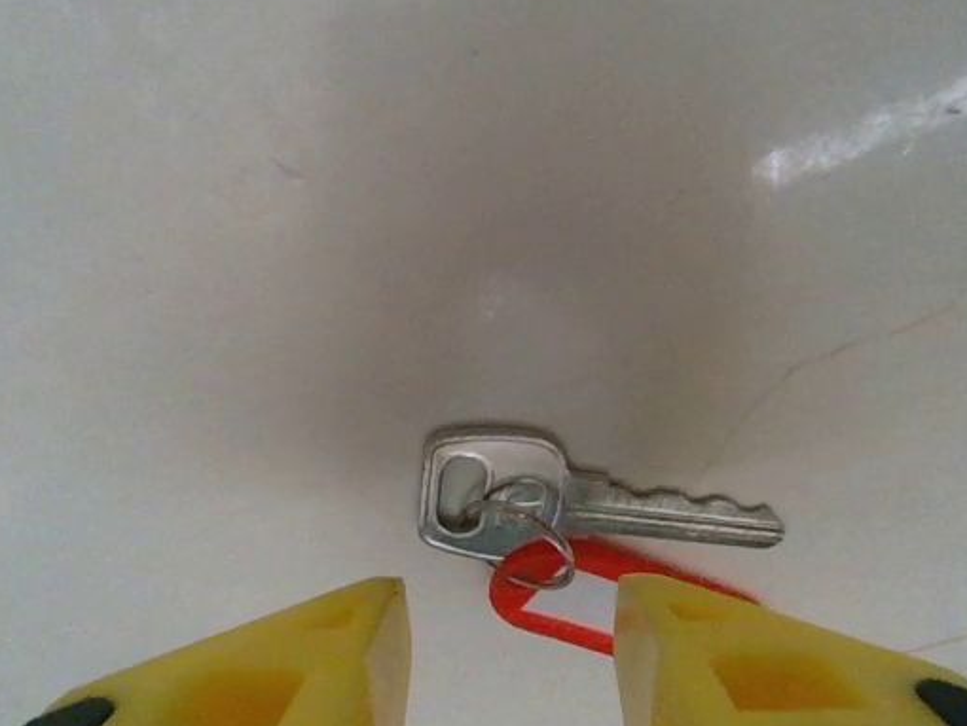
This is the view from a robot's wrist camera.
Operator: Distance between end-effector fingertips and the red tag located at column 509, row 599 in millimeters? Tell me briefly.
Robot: About 25 mm.
